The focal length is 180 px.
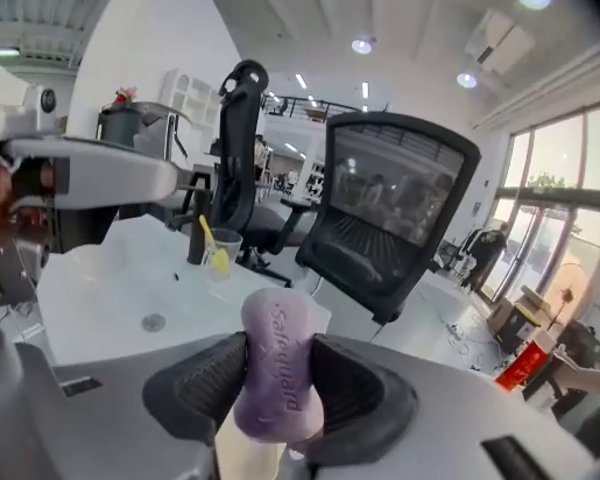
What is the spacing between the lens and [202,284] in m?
0.343

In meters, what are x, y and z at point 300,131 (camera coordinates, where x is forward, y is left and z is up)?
(5.018, -0.047, 3.370)

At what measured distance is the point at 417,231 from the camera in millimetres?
487

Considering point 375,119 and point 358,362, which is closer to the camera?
point 358,362

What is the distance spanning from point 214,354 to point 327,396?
0.069 m

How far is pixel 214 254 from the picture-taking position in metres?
0.341

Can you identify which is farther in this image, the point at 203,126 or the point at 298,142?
the point at 298,142

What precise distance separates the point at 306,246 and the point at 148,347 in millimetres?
620

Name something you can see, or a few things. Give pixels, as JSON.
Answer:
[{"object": "cream soap dish", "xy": [240, 460]}]

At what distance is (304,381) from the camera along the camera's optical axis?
3.54 inches

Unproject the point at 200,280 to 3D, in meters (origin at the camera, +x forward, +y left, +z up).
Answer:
(0.347, 0.218, -0.088)

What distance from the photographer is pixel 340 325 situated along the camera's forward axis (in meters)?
1.036

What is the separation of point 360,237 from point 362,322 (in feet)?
2.550

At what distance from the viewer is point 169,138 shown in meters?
1.044

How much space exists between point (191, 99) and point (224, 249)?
9.483 feet

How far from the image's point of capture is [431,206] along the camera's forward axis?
0.433 m

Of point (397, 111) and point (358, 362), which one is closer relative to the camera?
point (358, 362)

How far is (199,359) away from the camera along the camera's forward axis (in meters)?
0.063
